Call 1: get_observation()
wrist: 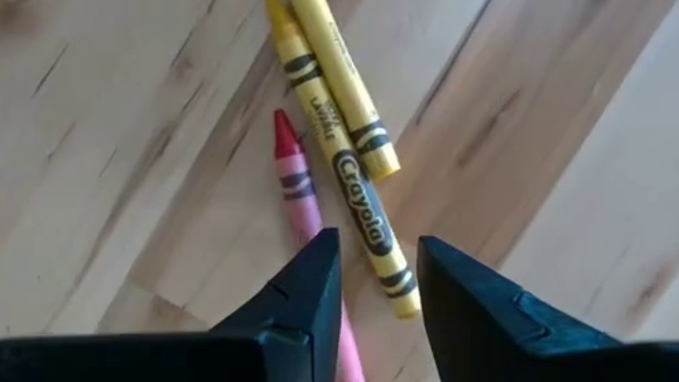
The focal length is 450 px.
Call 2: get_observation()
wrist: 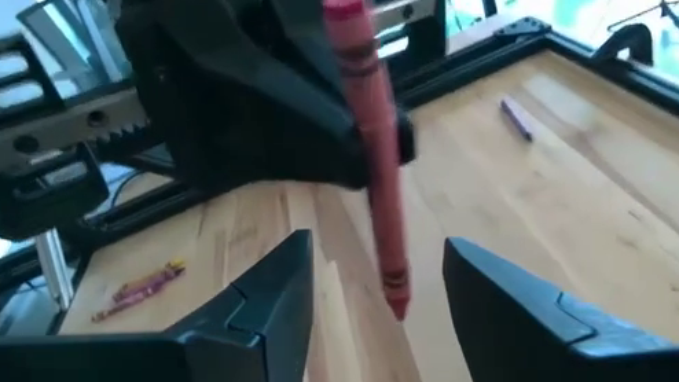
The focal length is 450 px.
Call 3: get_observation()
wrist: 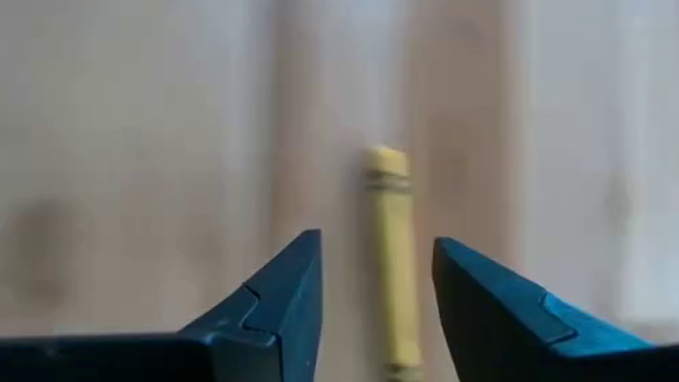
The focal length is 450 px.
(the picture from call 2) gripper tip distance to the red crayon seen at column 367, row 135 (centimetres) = 3.2
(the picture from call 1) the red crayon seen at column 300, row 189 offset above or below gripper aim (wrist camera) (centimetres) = 1.1 up
